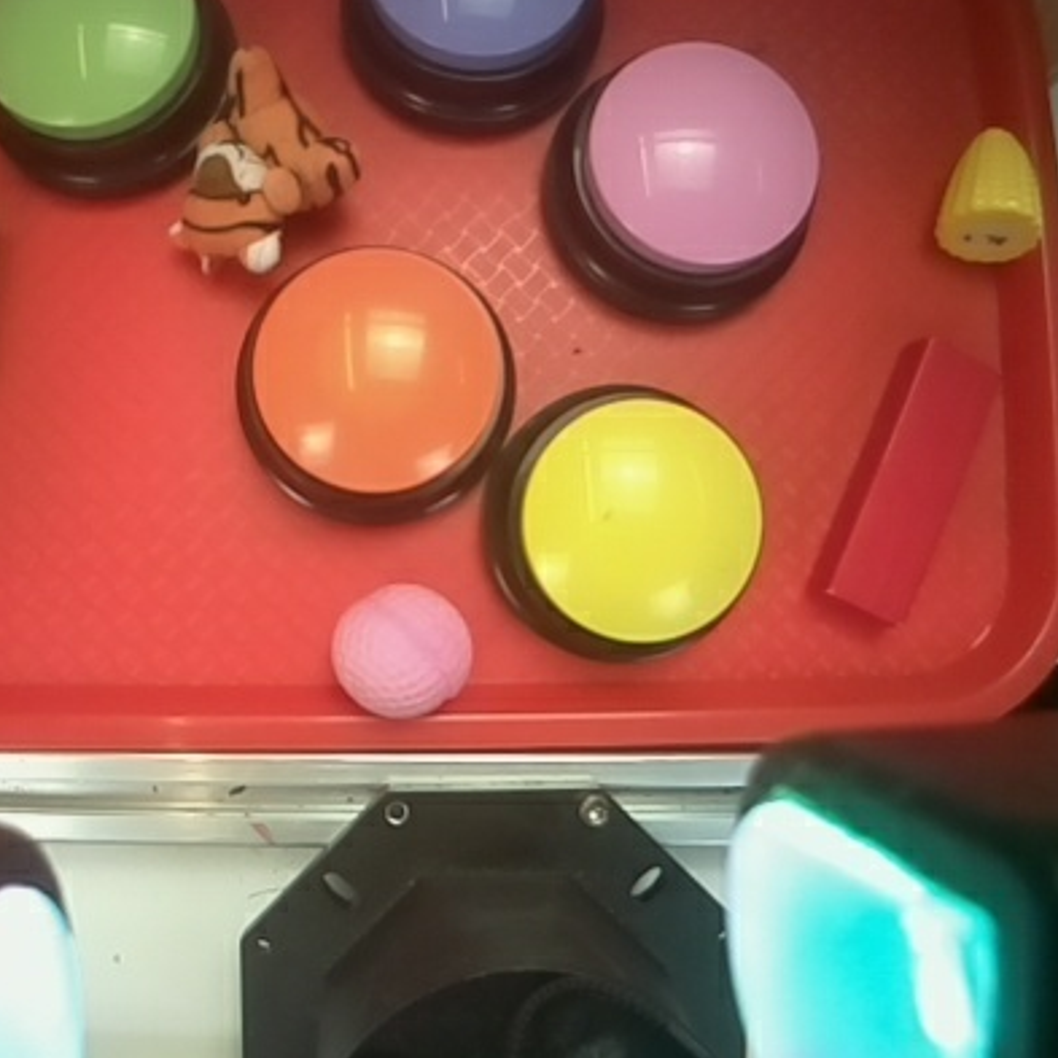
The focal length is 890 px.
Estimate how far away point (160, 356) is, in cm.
29.1
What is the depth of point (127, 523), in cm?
28.8
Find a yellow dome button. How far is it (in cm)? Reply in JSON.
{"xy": [642, 515], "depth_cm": 25.1}
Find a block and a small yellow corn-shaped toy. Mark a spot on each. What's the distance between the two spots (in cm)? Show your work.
Block: at (911, 477), depth ≈ 28.3 cm
Small yellow corn-shaped toy: at (992, 195), depth ≈ 27.3 cm
Offset across the image ≈ 9.4 cm
Depth offset = 28.3 − 27.3 = 1.0 cm
Total distance = √(offset across the image² + depth offset²) = √(9.4² + 1.0²) = 9.5 cm
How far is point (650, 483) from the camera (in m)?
0.251
